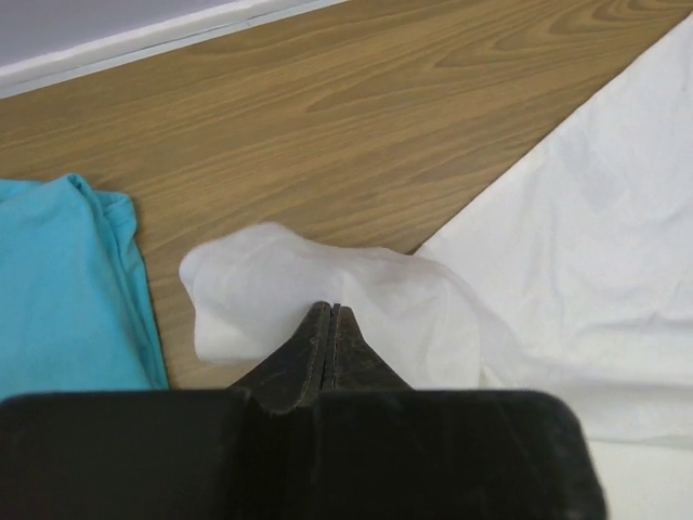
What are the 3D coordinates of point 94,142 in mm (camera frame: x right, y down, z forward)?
(-175, -85, 288)

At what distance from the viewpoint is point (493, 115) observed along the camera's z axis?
30.2 centimetres

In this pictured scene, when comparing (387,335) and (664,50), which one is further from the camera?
(664,50)

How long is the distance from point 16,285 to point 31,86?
140 millimetres

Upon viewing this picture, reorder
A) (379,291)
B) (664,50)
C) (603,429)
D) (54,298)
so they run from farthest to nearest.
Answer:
(664,50) → (603,429) → (54,298) → (379,291)

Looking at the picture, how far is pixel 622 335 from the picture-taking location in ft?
0.951

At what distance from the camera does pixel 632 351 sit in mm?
289

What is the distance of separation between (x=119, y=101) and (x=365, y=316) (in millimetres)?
244

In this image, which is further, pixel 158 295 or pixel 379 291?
pixel 158 295

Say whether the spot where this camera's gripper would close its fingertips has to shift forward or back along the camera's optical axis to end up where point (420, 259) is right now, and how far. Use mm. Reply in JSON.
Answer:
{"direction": "forward", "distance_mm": 130}

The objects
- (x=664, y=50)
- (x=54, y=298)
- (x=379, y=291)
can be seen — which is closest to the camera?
(x=379, y=291)

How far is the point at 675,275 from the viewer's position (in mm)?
295

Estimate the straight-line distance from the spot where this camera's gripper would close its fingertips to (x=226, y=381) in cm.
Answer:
16.2

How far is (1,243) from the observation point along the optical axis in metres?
0.260

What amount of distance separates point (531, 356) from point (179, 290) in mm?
241

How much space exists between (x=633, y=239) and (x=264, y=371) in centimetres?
30.4

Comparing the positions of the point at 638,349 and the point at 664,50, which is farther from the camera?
the point at 664,50

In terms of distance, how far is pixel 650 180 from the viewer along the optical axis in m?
0.299

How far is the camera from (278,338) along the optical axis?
18.9cm

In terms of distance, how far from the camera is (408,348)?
0.184 metres

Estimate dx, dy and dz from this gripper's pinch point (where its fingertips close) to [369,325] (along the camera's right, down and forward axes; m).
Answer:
(0.014, 0.008, 0.025)

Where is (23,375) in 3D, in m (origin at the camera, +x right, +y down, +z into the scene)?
(-0.199, 0.067, 0.255)

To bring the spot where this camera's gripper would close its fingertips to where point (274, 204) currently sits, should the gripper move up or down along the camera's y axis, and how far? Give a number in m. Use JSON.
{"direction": "up", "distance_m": 0.059}

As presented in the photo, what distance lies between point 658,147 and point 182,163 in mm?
338

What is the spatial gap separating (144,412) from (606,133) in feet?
1.154

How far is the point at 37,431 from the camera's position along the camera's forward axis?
0.032 metres

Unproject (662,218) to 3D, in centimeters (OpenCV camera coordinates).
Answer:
(22.2, -3.4, 29.8)
